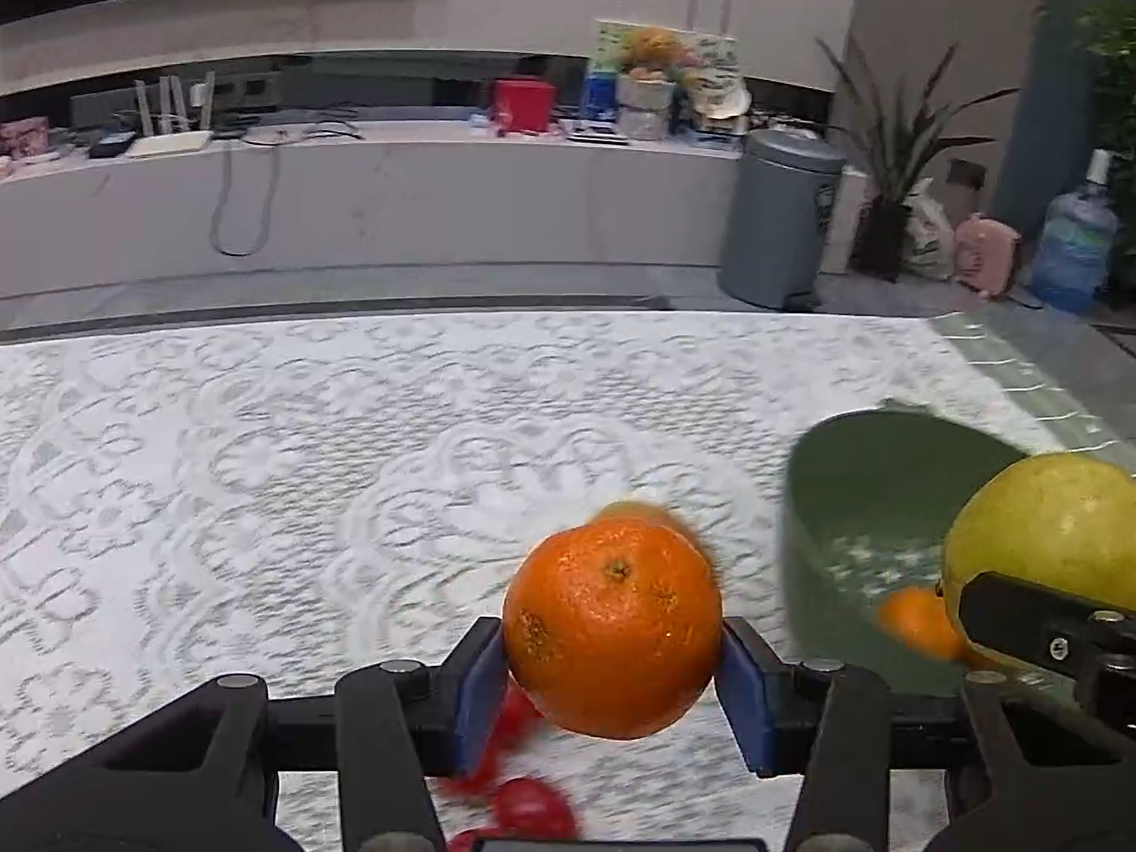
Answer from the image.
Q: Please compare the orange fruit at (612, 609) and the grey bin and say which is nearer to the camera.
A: the orange fruit
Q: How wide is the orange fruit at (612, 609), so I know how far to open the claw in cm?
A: 4 cm
